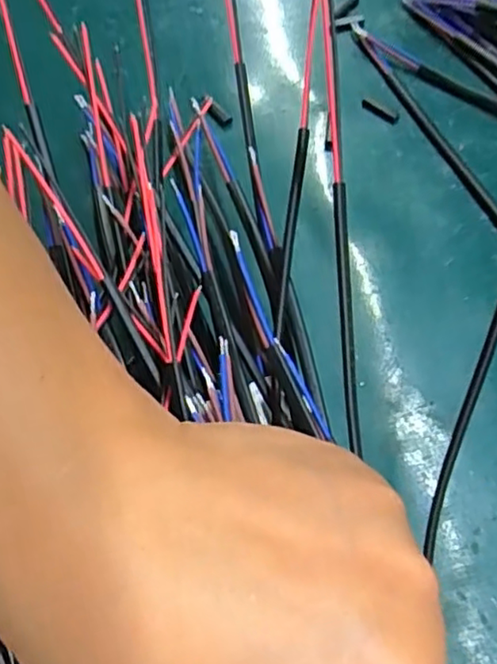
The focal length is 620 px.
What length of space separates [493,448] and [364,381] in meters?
0.054

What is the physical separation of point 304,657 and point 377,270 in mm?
181

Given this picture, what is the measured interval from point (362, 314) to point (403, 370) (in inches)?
1.12

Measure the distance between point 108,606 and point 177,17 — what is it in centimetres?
30.1

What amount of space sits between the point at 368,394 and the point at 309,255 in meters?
0.065

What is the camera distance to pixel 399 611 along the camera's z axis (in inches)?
4.47

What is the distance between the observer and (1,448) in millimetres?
117

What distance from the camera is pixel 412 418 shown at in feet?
0.749

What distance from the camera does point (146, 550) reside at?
11.4cm

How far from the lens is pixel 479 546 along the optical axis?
205 millimetres

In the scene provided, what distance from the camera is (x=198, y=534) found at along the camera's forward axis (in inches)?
4.66

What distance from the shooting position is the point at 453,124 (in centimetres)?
29.6

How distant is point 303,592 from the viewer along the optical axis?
4.48 inches

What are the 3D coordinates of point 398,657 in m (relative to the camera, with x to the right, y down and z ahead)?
(0.028, 0.061, 0.106)

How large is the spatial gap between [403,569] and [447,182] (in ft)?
0.668

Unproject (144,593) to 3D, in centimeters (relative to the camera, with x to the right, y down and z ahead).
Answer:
(-1.9, 5.0, 11.0)

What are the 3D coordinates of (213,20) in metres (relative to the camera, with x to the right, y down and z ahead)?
(-0.016, -0.146, 0.332)

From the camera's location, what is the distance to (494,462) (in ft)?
0.716
